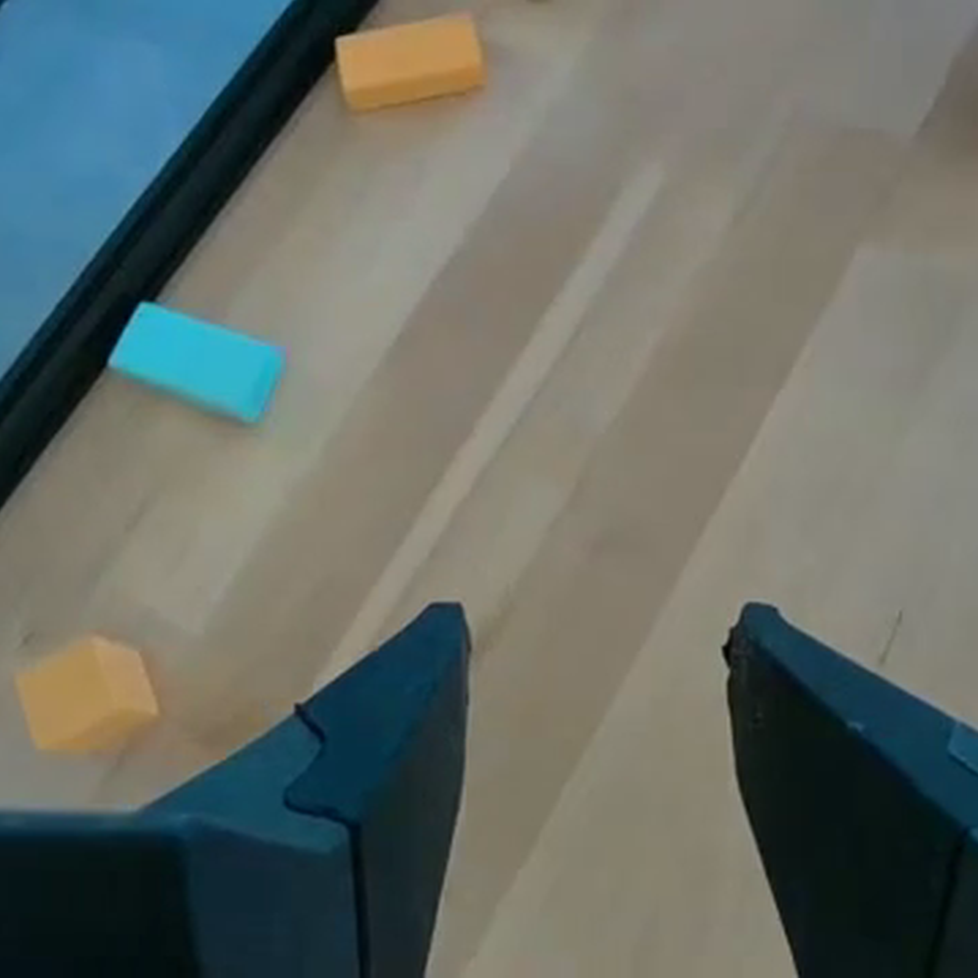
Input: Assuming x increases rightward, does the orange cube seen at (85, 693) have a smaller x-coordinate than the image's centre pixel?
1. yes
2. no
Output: 1
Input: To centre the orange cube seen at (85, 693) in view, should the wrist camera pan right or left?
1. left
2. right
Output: 1
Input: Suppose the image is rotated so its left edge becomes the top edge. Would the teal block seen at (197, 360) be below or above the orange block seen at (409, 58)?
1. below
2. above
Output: 2
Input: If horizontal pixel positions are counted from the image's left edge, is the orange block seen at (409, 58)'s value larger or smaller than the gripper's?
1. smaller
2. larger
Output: 1
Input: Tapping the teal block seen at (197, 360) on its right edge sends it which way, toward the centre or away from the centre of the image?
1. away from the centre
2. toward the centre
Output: 1
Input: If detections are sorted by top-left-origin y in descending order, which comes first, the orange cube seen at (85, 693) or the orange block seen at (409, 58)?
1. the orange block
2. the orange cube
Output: 2
